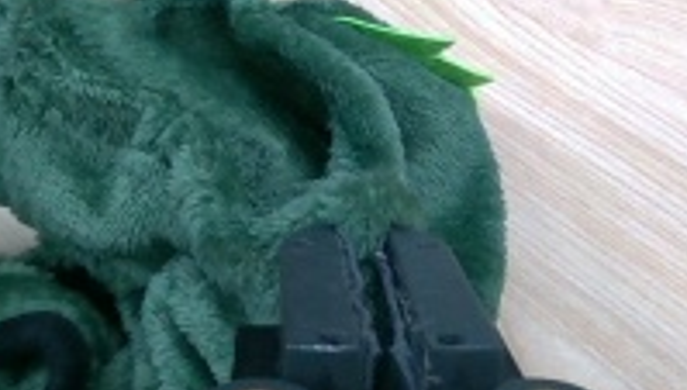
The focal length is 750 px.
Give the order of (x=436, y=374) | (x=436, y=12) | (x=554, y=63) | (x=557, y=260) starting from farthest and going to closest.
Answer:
(x=436, y=12), (x=554, y=63), (x=557, y=260), (x=436, y=374)

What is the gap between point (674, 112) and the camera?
24.0 centimetres

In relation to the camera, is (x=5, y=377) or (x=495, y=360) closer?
(x=495, y=360)

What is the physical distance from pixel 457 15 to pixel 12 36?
0.553 feet

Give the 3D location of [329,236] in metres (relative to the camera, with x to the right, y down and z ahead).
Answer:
(-0.002, 0.006, 0.102)

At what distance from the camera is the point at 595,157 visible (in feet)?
0.76

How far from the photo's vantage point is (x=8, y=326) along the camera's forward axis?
0.16m

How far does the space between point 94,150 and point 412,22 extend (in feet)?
0.52

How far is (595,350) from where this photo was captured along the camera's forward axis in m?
0.19

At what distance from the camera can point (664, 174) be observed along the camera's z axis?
0.740ft

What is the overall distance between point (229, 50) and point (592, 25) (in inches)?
6.07

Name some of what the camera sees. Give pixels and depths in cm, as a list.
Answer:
- cloth (150, 150): 13.7 cm

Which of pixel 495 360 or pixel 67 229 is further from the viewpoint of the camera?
pixel 67 229

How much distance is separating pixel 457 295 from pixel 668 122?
176 mm

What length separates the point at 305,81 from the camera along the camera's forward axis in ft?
0.45

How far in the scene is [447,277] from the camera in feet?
0.30

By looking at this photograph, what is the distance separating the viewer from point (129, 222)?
0.14 meters

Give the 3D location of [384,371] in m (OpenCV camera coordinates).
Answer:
(0.005, 0.021, 0.088)
